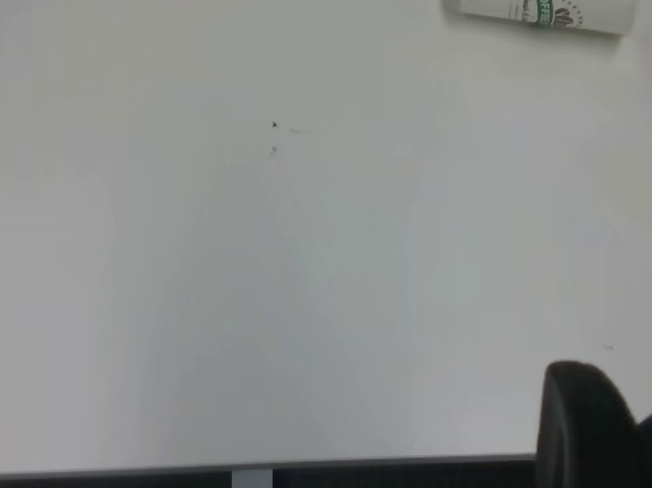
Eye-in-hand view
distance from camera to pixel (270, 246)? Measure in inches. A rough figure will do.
20
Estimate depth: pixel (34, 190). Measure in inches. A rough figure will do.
21
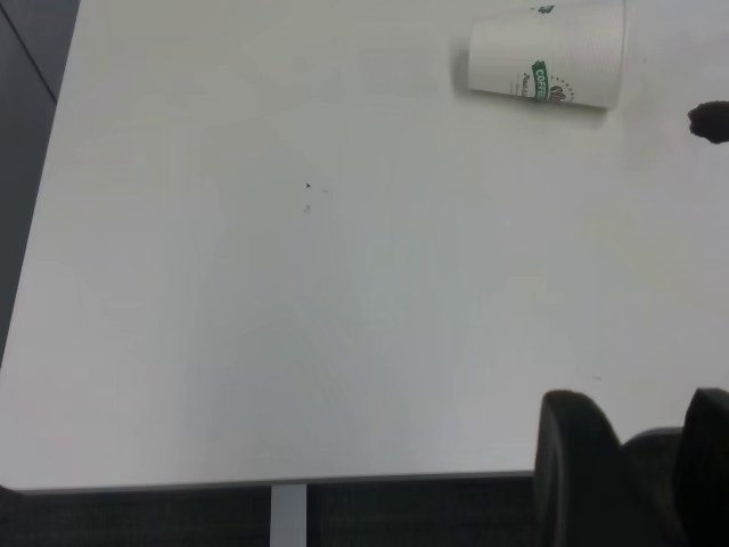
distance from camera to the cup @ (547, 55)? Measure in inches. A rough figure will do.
21
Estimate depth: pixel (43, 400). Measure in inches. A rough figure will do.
18
